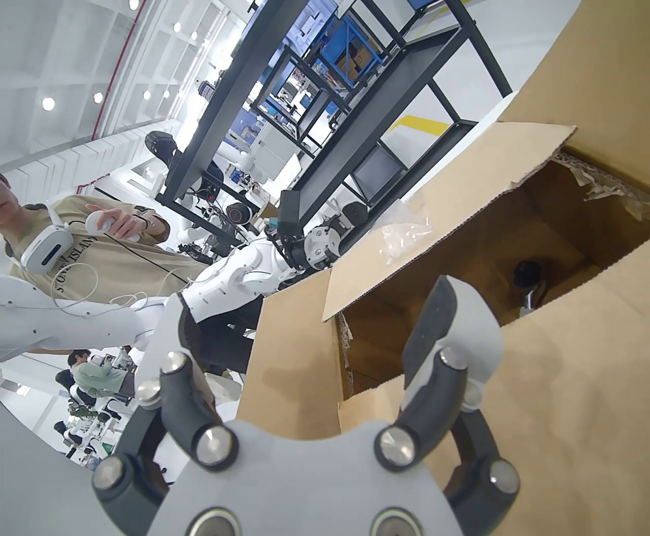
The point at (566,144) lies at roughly 6.0 inches from the camera.
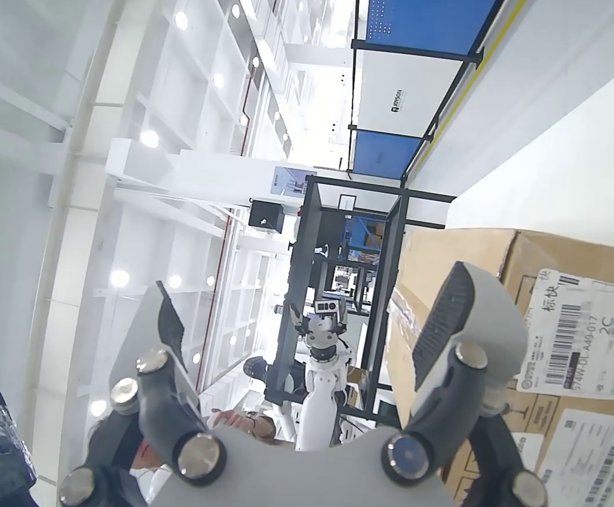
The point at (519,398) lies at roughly 6.9 inches from the camera.
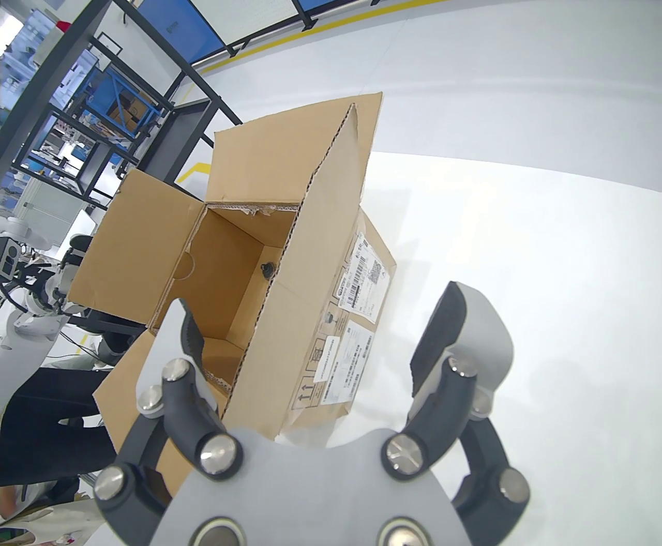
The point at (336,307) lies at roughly 10.0 inches from the camera.
